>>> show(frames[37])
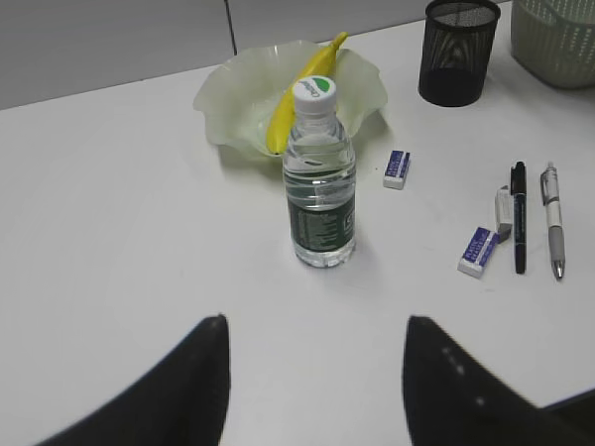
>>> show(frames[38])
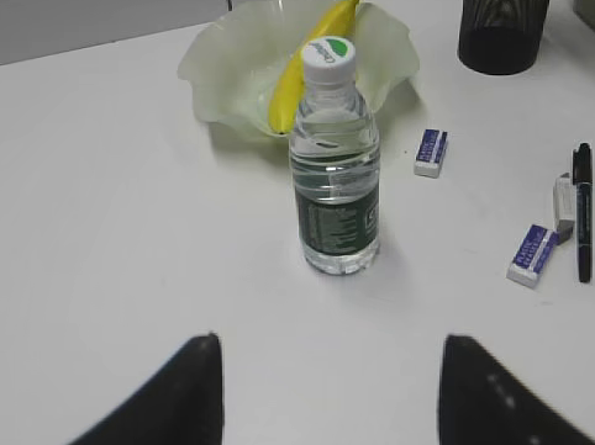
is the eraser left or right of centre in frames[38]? Right
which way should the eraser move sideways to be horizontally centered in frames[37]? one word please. Left
